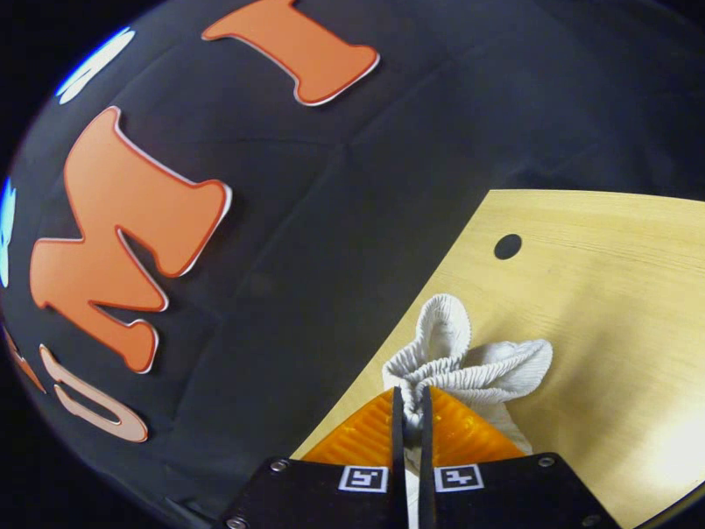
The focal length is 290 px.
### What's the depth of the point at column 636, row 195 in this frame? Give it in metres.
0.232 m.

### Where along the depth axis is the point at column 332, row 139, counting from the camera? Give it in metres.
0.386 m.

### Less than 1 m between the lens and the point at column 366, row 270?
Yes.

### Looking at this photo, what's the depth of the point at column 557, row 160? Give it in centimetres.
47.2 cm.

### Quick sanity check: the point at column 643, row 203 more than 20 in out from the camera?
No.

